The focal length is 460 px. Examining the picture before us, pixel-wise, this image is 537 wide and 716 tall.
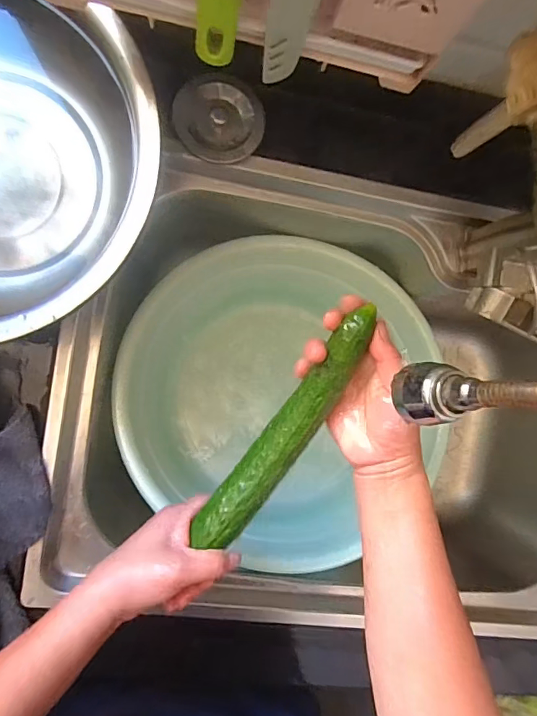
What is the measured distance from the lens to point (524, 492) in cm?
60.3

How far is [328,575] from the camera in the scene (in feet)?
1.64

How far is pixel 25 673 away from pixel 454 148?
560mm

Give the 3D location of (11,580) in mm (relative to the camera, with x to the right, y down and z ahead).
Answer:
(-236, 204, 420)

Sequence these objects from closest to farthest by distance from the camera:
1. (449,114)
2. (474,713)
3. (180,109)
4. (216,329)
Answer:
(474,713), (180,109), (449,114), (216,329)

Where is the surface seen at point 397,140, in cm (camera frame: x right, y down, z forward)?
(13.4, -22.6, 47.4)

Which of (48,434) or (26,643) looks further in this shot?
(48,434)

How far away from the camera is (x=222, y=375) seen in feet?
2.00

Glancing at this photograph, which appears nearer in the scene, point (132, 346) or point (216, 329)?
point (132, 346)

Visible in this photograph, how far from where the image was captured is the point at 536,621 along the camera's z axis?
1.737 feet

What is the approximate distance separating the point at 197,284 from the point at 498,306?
33.3 cm

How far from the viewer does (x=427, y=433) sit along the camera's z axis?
0.55 metres

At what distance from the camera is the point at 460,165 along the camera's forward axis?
1.555 ft

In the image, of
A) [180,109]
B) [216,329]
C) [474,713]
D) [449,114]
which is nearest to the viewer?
[474,713]

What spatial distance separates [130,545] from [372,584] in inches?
7.29

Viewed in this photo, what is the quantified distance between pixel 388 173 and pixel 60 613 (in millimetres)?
496

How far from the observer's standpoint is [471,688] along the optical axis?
295 mm

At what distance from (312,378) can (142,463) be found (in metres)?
0.23

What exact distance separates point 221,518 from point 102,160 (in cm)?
31.3

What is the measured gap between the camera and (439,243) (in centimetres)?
47.8

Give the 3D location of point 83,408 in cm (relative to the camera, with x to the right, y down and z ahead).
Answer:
(-17.8, 4.8, 43.9)

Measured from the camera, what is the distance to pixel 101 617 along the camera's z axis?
0.32 meters
